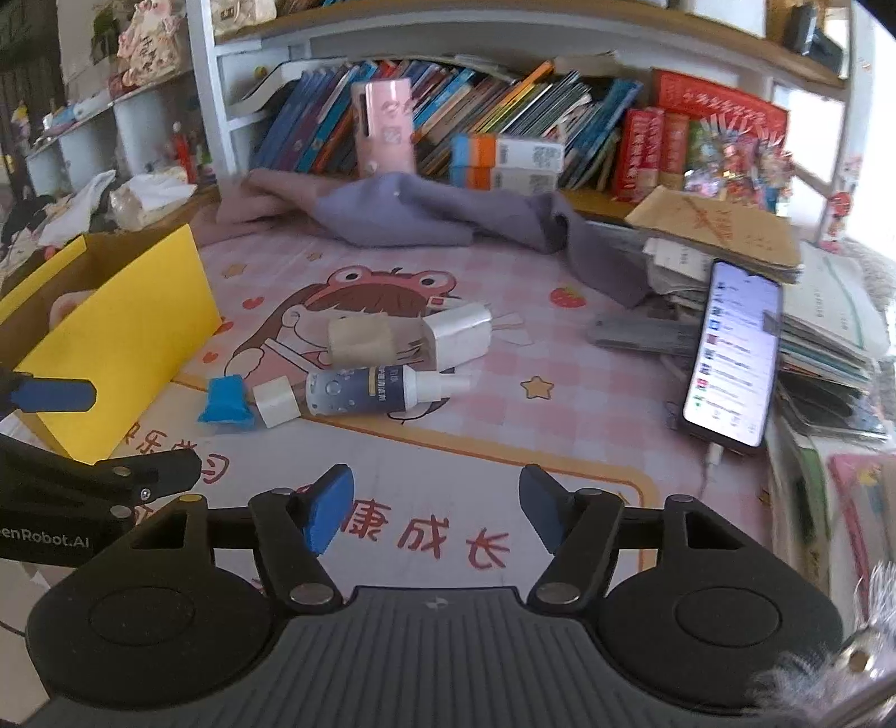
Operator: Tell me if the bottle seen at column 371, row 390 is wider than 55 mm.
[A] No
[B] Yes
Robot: A
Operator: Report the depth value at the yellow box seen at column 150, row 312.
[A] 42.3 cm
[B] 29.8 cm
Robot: B
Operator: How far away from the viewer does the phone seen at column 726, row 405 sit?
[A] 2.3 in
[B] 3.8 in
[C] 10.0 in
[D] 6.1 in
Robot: C
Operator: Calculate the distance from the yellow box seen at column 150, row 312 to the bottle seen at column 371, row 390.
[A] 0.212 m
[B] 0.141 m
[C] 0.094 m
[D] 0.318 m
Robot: A
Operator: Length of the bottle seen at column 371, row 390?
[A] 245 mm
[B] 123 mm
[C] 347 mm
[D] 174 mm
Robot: B
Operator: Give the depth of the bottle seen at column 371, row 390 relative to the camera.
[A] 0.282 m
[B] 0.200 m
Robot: A
